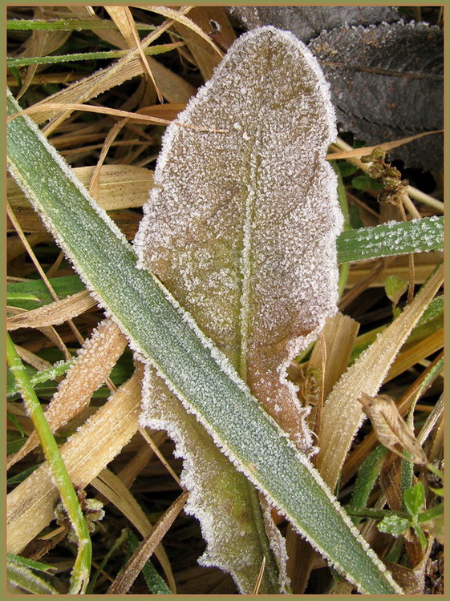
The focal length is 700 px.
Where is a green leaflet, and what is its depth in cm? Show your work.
Position in the image: (188, 357)
Endpoints: (8, 101), (377, 590)
Size in pixels = sqrt((377 - 8)^2 + (590 - 101)^2) = 613 px
Real size ≈ 12.0 cm
Distance = focal length * real size / size in pixels = 700 * 12.0 / 613 = 13.7 cm
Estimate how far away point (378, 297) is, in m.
0.17
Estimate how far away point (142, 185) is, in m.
0.15
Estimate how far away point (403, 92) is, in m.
0.16
